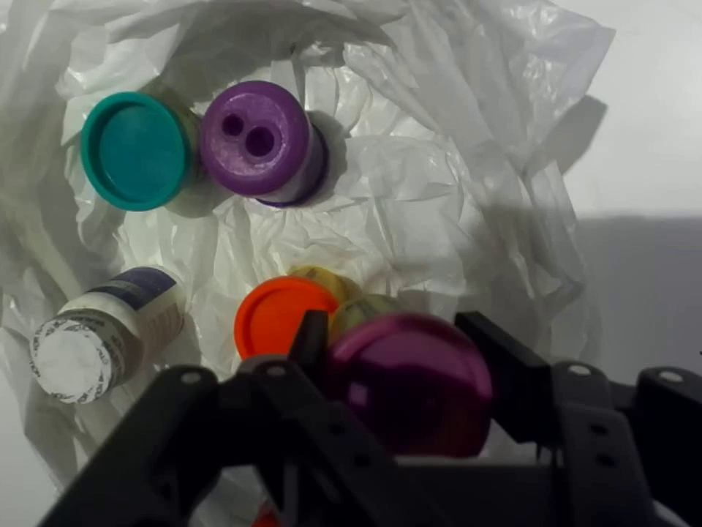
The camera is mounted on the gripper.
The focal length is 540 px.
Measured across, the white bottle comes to 1.6 in.
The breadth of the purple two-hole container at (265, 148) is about 1.7 in.
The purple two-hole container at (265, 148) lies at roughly 8.3 in from the camera.
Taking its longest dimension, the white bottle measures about 3.4 in.
